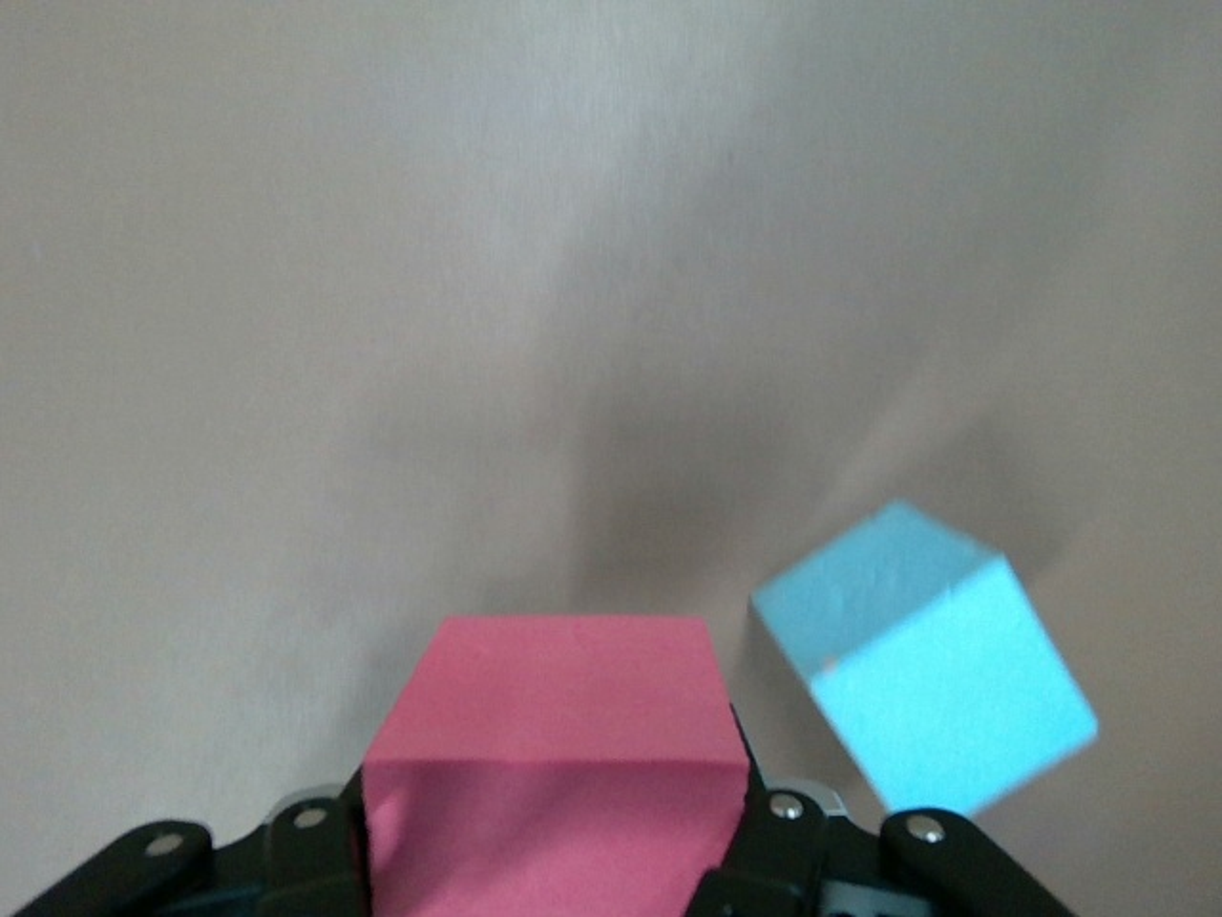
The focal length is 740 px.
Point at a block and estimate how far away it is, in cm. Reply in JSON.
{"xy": [905, 625], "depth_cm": 19.0}
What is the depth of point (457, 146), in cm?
21.4
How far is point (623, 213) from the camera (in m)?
0.22
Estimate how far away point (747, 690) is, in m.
0.26
